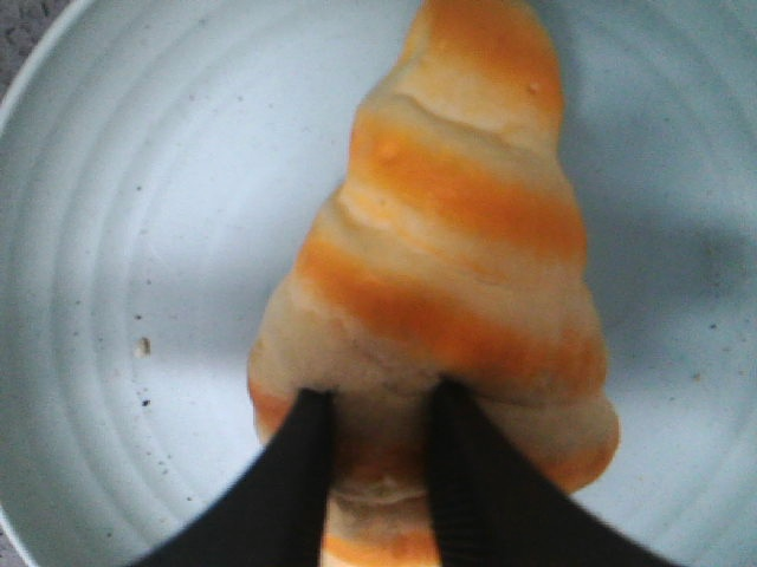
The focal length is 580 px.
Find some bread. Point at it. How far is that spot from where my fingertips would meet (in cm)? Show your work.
Where the fingertips would meet: pixel (386, 428), depth ≈ 11.7 cm
Bread: pixel (440, 266), depth ≈ 10.6 cm
Ahead = object depth − fingertip depth = 10.6 − 11.7 = -1.1 cm
Right of the fingertips ≈ 1.0 cm
Down from the fingertips ≈ -3.3 cm
Total distance = √(ahead² + right² + down²) = √((-1.1)² + 1.0² + (-3.3)²) = 3.6 cm
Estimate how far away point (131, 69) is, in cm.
12.4
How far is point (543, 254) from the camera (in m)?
0.11
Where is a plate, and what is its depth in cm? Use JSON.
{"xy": [174, 132], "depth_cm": 13.2}
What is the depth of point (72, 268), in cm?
13.4
